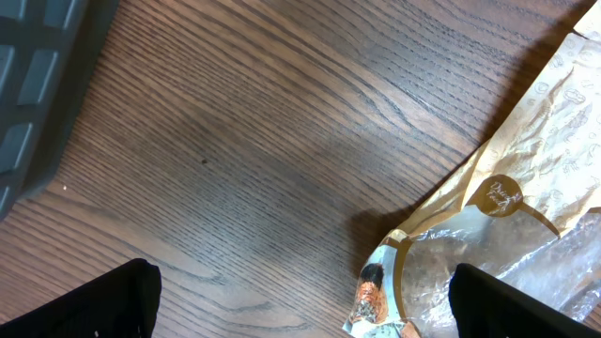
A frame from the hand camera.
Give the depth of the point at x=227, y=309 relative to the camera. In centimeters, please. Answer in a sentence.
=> The range from the camera to the point at x=227, y=309 is 21.4 cm.
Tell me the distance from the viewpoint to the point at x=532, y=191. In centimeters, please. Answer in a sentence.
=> From the viewpoint of this photo, the point at x=532, y=191 is 17.8 cm away.
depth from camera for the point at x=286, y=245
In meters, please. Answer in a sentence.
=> The point at x=286, y=245 lies at roughly 0.200 m from the camera.
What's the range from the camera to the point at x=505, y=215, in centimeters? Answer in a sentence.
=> The point at x=505, y=215 is at a depth of 18.0 cm.
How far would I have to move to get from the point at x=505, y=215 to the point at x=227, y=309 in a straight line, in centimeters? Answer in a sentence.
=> The estimated distance from the point at x=227, y=309 to the point at x=505, y=215 is 19.1 cm.
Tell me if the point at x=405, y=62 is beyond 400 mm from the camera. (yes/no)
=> no
